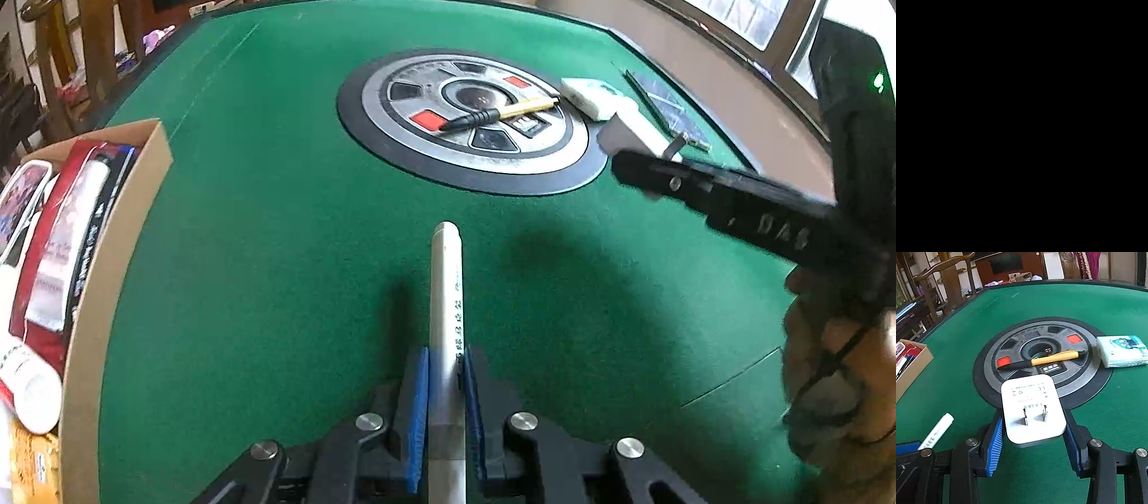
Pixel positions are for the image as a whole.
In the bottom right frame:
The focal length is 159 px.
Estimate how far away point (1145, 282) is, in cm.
117.2
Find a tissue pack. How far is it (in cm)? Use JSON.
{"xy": [1123, 351], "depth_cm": 19.3}
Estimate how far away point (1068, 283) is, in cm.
51.0
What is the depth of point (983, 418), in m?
0.188
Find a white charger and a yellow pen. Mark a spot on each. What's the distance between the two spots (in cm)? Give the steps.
White charger: pixel (1032, 407), depth ~ 10.7 cm
Yellow pen: pixel (1047, 359), depth ~ 22.8 cm
Difference in the image plane ~ 4.7 cm
Depth difference = 22.8 - 10.7 = 12.1 cm
Distance = sqrt(difference in the image plane**2 + depth difference**2) = sqrt(4.7**2 + 12.1**2) = 13.0 cm
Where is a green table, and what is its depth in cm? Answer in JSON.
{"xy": [1125, 438], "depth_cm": 13.5}
